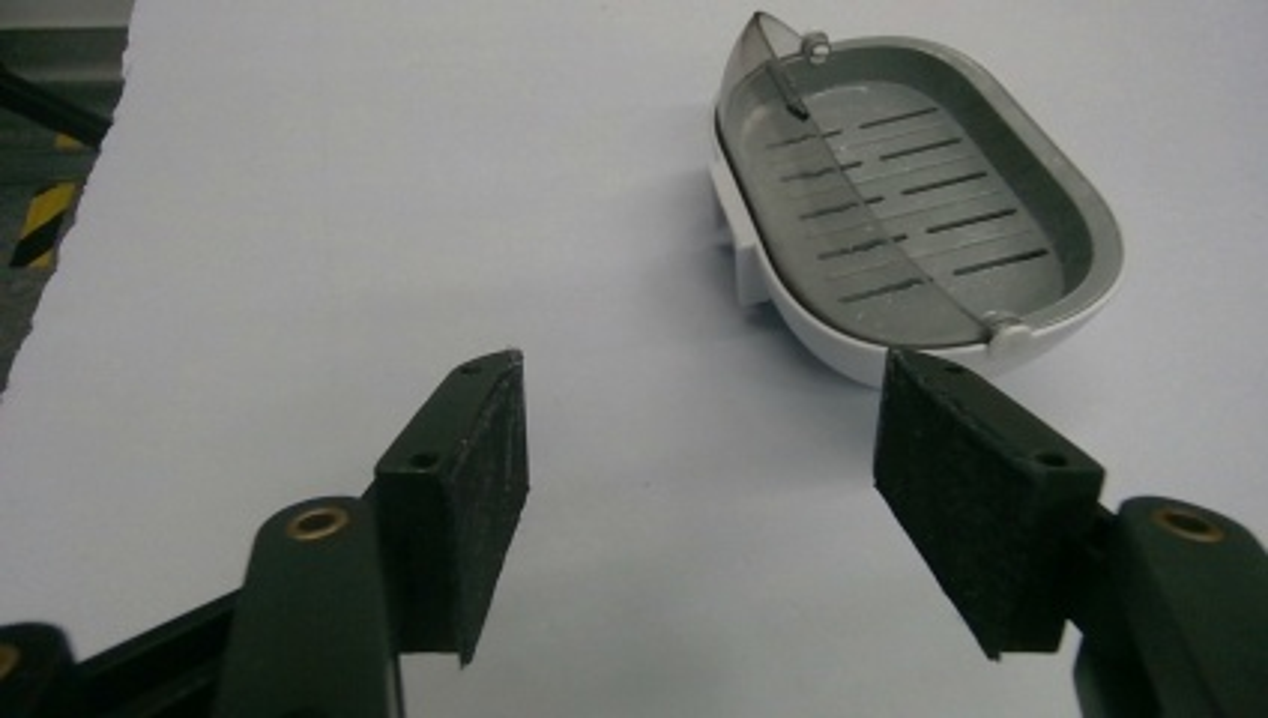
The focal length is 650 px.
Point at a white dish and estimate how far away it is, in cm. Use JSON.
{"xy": [913, 204], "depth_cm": 18.6}
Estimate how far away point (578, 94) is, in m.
0.267
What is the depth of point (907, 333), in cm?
15.4
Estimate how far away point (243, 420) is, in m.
0.164
